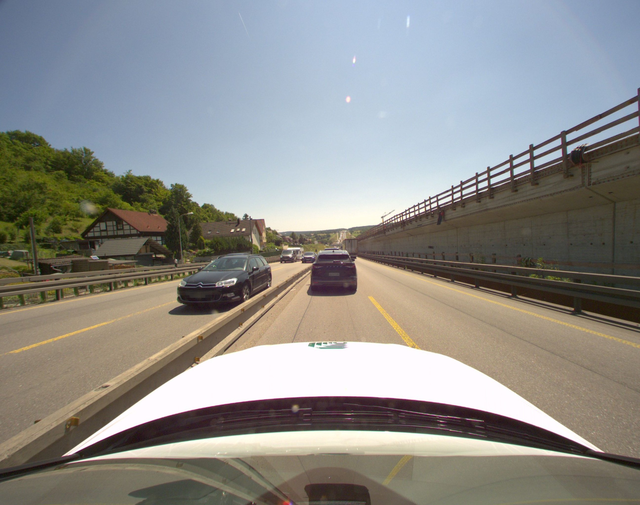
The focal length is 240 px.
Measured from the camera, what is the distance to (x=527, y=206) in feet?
36.4

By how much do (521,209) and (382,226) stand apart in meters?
27.3

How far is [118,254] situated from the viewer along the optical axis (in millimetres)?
30856

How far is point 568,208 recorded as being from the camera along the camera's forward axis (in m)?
9.87

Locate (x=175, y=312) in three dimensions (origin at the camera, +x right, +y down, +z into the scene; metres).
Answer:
(-3.94, 1.59, 6.34)

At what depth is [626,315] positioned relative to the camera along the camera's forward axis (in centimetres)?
542

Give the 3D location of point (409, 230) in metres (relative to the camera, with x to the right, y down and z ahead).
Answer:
(9.46, -2.31, 26.61)

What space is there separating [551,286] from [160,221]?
55912mm

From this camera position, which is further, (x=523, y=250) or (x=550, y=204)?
(x=523, y=250)

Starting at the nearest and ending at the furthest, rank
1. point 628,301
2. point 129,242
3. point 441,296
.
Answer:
point 628,301
point 441,296
point 129,242

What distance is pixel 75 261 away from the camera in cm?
2228

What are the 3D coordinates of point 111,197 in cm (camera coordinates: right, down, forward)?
(-5453, -1367, 6140)

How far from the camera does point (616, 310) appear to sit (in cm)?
559

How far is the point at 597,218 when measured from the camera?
29.1ft

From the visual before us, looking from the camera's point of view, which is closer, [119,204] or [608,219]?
[608,219]

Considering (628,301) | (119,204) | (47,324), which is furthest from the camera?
(119,204)

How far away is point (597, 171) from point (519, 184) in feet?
10.5

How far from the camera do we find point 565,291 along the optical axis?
18.9 feet

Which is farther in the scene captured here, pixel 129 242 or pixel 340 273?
pixel 129 242

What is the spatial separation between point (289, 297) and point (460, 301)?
5303 mm

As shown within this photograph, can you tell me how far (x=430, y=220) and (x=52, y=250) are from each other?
46117mm

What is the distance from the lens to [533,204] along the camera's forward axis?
10.8 metres

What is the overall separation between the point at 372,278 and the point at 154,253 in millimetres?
37731
